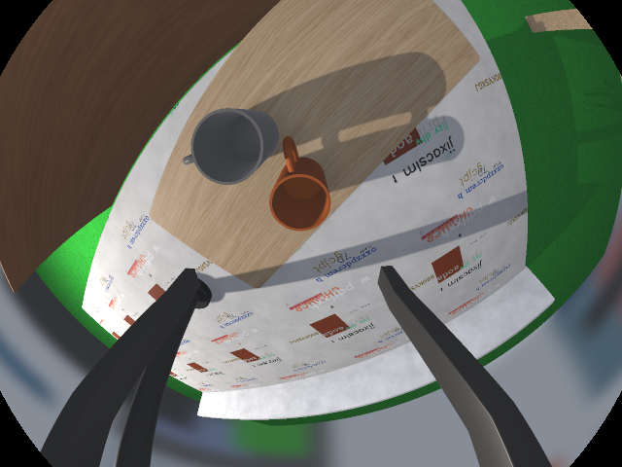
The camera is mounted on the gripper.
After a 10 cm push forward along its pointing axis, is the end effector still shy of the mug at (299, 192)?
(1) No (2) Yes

(2) Yes

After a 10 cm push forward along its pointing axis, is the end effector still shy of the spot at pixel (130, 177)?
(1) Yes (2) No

(1) Yes

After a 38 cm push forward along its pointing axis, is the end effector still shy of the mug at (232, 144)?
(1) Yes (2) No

(2) No

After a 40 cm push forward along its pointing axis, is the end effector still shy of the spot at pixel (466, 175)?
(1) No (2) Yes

(1) No

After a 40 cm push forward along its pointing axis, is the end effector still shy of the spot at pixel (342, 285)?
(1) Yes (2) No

(2) No

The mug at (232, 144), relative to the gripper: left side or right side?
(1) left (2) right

(1) left

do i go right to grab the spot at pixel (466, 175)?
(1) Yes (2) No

(1) Yes

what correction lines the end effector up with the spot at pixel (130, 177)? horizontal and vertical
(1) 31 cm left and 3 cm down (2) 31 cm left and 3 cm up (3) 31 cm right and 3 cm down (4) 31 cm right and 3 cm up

(2) 31 cm left and 3 cm up

